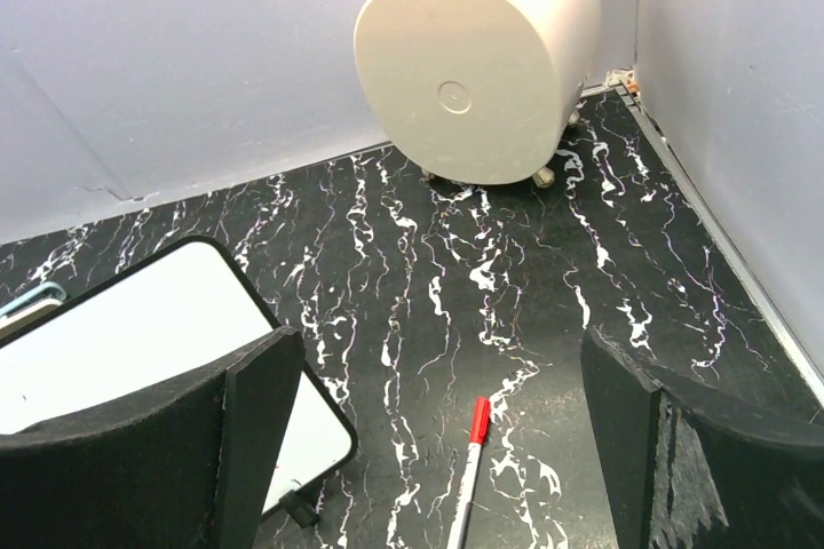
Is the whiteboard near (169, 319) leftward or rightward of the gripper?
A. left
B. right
A.
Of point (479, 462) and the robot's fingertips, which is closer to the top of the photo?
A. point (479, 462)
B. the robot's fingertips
B.
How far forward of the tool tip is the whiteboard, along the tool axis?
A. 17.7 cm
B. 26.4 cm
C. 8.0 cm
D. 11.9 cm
D.
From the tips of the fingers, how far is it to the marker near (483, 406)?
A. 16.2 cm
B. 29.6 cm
B.
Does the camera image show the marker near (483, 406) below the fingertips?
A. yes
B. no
A.
